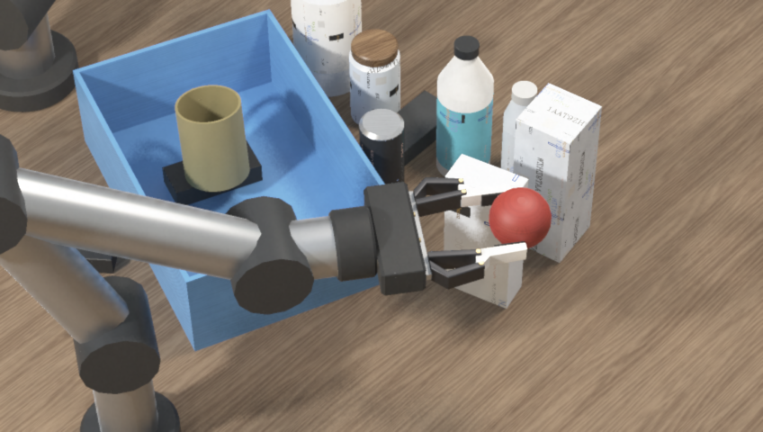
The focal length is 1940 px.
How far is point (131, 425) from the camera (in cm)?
205.3
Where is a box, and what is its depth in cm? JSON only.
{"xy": [560, 163], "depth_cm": 218.6}
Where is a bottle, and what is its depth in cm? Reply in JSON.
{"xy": [463, 107], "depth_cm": 230.2}
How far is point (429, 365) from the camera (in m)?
2.197
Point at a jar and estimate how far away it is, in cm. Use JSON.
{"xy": [374, 73], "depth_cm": 238.1}
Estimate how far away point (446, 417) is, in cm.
214.8
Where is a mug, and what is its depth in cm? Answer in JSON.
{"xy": [212, 138], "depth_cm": 228.0}
